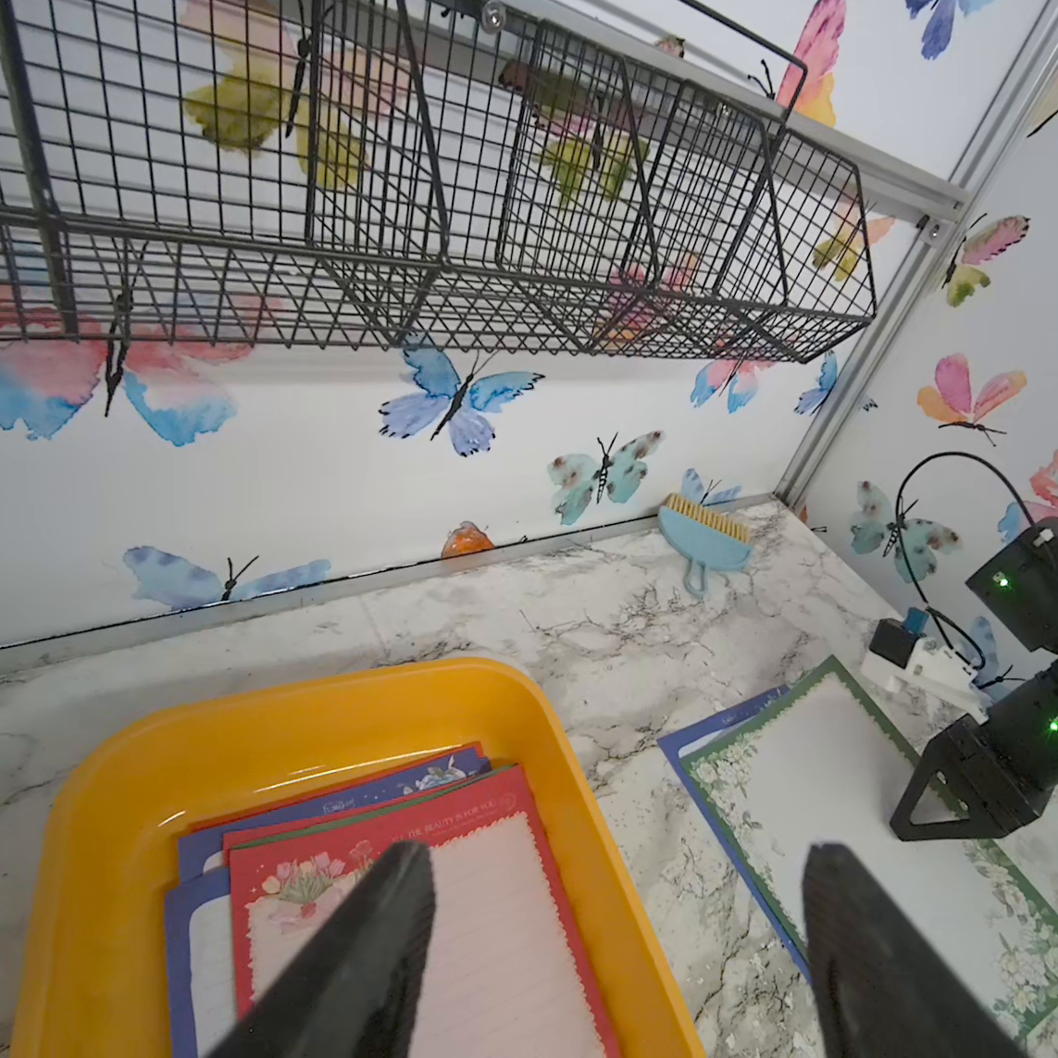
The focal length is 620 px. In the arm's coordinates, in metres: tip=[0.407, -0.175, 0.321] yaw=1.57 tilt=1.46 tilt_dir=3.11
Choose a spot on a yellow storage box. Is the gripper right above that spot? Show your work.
Yellow storage box: at (290, 706)
Spot straight below the gripper: below the image
Error right in the image ~ -0.114 m
Error up in the image ~ 0.184 m
Image right, in the arm's axes = (cos(yaw), sin(yaw)) = (cos(1.57), sin(1.57)) = (0.001, 1.000)
Image up, in the arm's axes = (-sin(yaw), cos(yaw)) = (-1.000, 0.001)
Move = error right * image right + error up * image up = -0.114 * (0.001, 1.000) + 0.184 * (-1.000, 0.001) = (-0.184, -0.114) m
Goal = tip + move = (0.407, -0.175) + (-0.184, -0.114) = (0.223, -0.289) m
Length of the move = sqrt((-0.184)**2 + (-0.114)**2) = 0.216 m
Lined up (within 0.02 m)? 0.216 >= 0.02, so no
